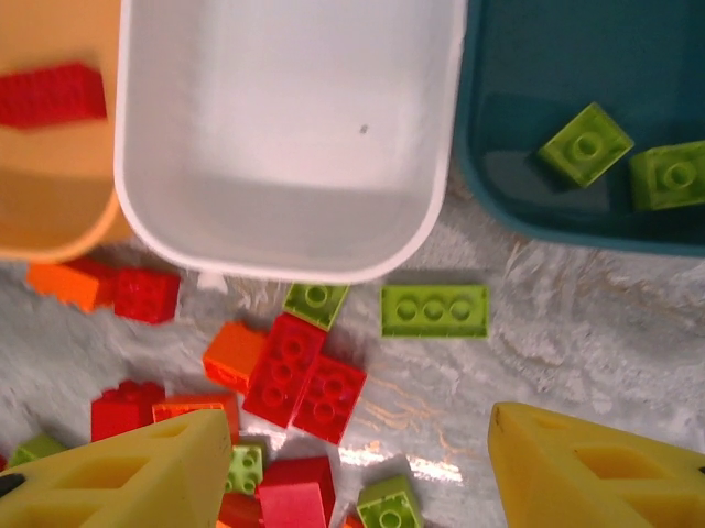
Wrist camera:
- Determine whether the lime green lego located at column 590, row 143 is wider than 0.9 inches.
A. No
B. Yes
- B
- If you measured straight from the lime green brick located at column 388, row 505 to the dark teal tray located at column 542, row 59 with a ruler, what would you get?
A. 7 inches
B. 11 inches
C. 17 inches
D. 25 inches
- B
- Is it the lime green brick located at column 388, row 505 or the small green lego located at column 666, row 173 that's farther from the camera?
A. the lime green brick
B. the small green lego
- A
